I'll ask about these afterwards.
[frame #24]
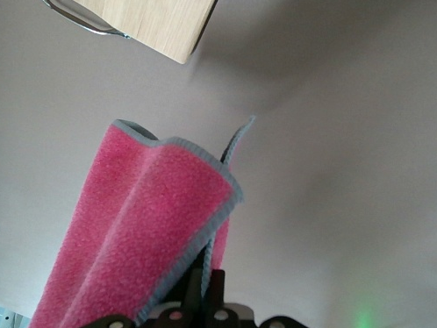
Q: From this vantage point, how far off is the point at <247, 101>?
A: 15 inches from the camera.
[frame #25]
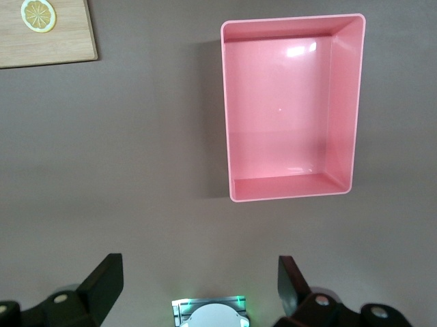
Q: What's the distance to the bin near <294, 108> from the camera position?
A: About 22 inches.
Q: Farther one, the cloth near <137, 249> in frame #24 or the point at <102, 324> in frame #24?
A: The cloth near <137, 249> in frame #24 lies farther out.
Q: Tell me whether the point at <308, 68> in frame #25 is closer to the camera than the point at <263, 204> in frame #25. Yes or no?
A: yes
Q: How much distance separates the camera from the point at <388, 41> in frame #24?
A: Approximately 12 inches.
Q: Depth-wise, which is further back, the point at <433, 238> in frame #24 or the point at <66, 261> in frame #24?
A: the point at <433, 238> in frame #24
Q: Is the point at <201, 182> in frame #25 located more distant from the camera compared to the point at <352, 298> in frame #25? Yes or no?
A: no
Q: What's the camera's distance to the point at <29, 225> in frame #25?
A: About 24 inches from the camera.
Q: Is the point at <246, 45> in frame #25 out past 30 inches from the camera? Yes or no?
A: no
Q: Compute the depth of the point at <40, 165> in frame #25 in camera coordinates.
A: About 23 inches.
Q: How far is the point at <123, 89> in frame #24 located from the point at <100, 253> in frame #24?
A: Approximately 11 inches.
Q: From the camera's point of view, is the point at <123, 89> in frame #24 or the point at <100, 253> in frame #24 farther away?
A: The point at <123, 89> in frame #24, I'd say.
